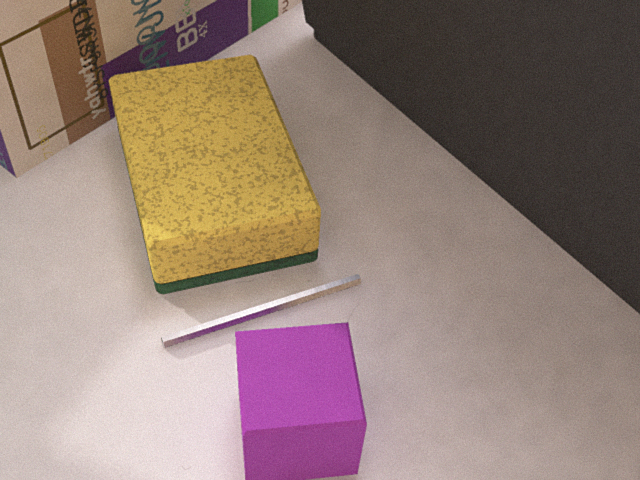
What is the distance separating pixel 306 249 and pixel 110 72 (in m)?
0.125

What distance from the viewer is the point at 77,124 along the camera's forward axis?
366 mm

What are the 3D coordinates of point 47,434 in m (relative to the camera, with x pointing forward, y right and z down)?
(0.279, -0.093, 0.066)

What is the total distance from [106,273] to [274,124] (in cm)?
9.1

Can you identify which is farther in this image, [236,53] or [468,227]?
[236,53]

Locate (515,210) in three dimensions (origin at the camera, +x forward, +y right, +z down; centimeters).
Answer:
(35.7, 8.5, -1.3)

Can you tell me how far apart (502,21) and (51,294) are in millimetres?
196

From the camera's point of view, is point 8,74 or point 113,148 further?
point 113,148

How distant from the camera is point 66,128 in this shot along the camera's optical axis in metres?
0.362

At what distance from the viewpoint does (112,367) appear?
297 mm

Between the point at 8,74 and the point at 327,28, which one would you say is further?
the point at 327,28

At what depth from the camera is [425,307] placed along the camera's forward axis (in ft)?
1.053

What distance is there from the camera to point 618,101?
0.259 meters

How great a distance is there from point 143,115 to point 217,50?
0.090 metres

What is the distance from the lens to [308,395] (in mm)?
251

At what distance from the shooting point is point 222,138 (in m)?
0.333

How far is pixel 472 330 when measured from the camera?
1.033 feet

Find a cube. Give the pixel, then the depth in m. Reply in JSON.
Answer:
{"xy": [299, 402], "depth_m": 0.249}
